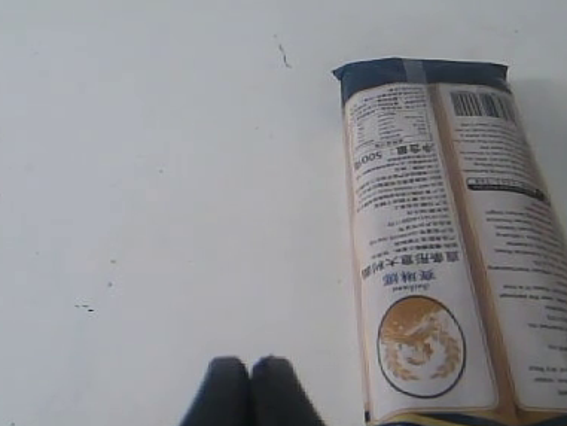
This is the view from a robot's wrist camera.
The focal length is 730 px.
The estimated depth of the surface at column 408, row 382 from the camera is 259mm.
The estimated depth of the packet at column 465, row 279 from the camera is 288mm.
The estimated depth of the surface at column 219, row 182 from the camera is 378mm.
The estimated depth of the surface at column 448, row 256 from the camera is 297mm.
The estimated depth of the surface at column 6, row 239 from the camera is 352mm.
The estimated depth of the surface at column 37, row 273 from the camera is 334mm.
